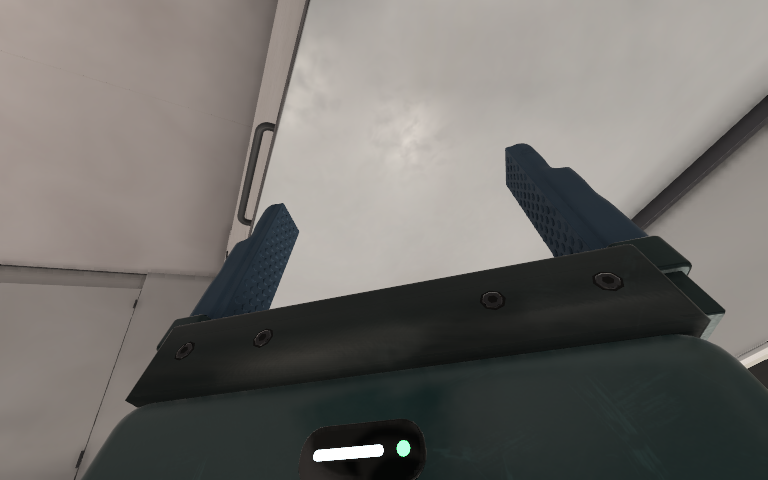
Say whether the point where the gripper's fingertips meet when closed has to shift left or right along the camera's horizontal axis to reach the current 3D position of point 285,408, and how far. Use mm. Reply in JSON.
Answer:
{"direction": "left", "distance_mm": 21}

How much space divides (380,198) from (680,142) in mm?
585

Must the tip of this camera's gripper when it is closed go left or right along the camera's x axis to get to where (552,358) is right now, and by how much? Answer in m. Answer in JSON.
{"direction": "right", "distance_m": 0.023}

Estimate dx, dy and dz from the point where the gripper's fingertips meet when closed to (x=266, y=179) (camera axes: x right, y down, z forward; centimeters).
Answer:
(-14.6, -5.0, 20.9)

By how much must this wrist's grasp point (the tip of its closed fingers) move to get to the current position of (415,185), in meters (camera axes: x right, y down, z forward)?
(0.042, -0.056, 0.283)

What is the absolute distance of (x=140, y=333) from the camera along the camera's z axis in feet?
4.02

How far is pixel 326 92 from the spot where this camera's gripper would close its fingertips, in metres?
0.22

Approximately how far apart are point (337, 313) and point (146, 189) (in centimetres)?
147.9

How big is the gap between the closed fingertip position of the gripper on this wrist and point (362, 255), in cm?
35.3

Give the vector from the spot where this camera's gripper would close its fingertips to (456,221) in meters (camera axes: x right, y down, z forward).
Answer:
(0.121, -0.008, 0.362)

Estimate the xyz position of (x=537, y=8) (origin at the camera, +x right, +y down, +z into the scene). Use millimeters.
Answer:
(167, -252, 323)

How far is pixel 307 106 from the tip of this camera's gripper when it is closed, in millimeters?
224

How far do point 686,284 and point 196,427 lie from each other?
10.2 centimetres

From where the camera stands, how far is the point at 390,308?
6.4 cm

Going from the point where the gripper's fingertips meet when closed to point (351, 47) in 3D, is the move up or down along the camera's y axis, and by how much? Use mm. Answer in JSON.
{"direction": "up", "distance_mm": 168}

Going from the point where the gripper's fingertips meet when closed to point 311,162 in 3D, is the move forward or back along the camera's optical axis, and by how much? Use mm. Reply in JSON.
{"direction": "forward", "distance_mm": 211}

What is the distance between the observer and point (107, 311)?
1.23 m

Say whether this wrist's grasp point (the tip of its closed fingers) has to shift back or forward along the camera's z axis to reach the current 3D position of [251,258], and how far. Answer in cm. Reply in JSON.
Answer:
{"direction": "back", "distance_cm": 3.1}

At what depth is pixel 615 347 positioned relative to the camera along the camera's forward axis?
0.05 meters

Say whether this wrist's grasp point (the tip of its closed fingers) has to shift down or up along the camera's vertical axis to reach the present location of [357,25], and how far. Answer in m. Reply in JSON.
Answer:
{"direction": "up", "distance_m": 0.182}
